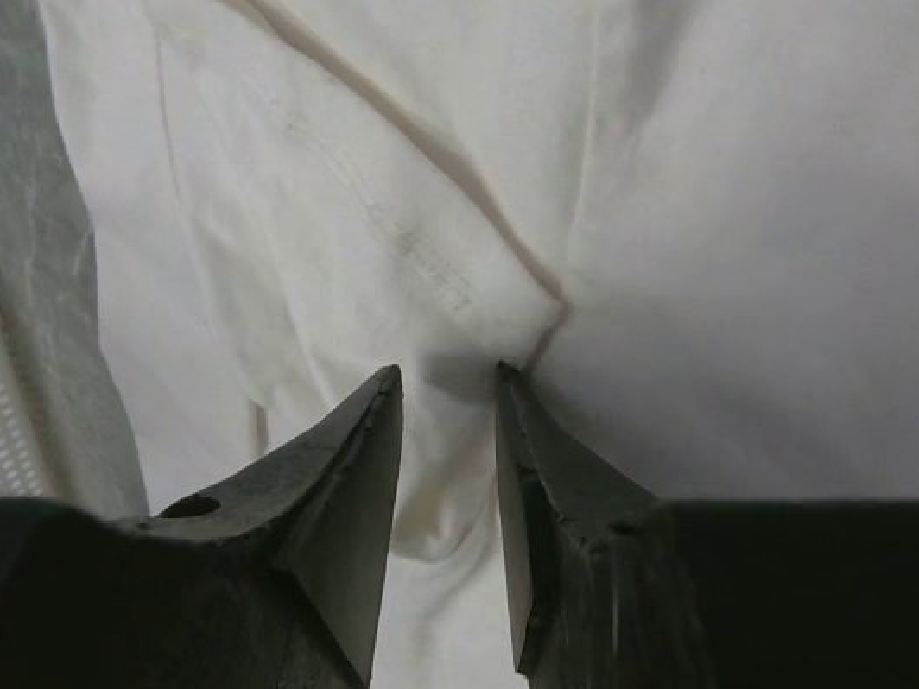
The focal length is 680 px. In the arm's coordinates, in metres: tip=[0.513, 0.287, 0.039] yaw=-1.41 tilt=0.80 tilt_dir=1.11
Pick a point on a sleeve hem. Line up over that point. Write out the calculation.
Sleeve hem: at (408, 233)
Spot straight below the gripper: (486, 359)
Offset right in the image ≈ -0.021 m
Offset up in the image ≈ 0.027 m
Image right, in the arm's axes = (cos(yaw), sin(yaw)) = (cos(-1.41), sin(-1.41)) = (0.160, -0.987)
Image up, in the arm's axes = (-sin(yaw), cos(yaw)) = (0.987, 0.160)
Move = offset right × image right + offset up × image up = -0.021 × (0.160, -0.987) + 0.027 × (0.987, 0.160) = (0.023, 0.025) m
New position = tip + move = (0.513, 0.287) + (0.023, 0.025) = (0.536, 0.312) m
Length of the move = √(0.023² + 0.025²) = 0.034 m
Already lined up (within 0.02 m)? 0.034 ≥ 0.02, so no
